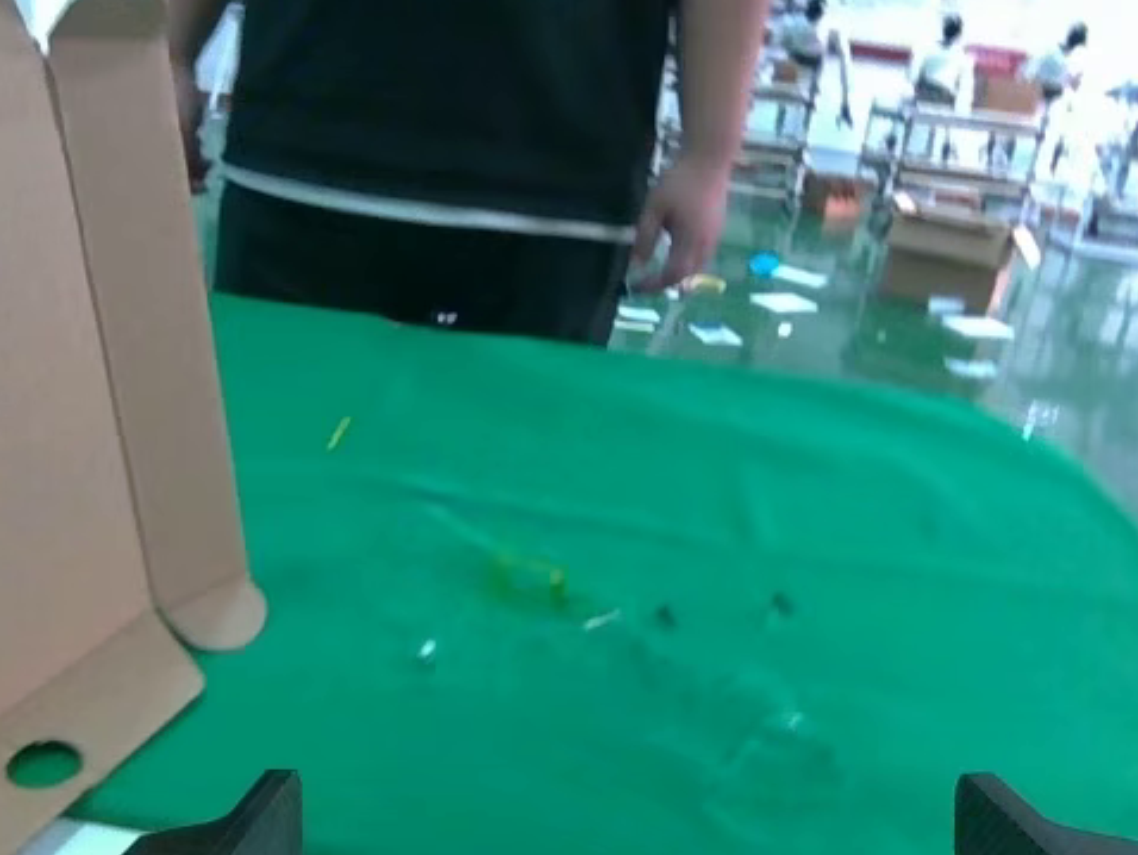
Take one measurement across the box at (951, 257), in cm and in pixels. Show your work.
True size: about 49.7 cm
Opposite edges: (890, 243), (1010, 271)
Size in the image = sqrt((1010 - 890)^2 + (271 - 243)^2) = 123 px
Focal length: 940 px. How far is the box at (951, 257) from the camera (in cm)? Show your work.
Depth = focal length * true size / size in the image = 940 * 49.7 / 123 = 379.8 cm
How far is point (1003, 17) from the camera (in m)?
5.49
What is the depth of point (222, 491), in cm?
41.9
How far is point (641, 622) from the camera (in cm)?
45.6
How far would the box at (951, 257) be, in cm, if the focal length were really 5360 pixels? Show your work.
Depth = focal length * true size / size in the image = 5360 * 49.7 / 123 = 2165.8 cm
